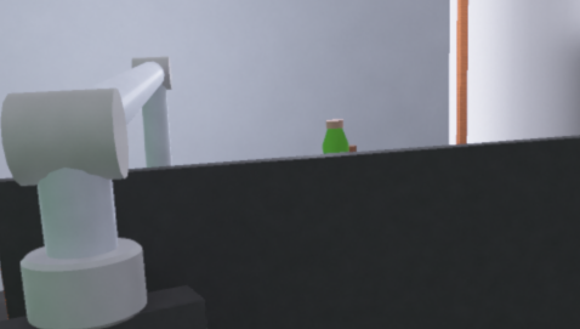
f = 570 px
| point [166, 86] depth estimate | 0.953 m. |
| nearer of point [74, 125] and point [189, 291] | Point [74, 125]. |
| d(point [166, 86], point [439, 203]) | 0.587 m. |
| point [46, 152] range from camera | 0.316 m. |
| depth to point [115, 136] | 0.326 m. |
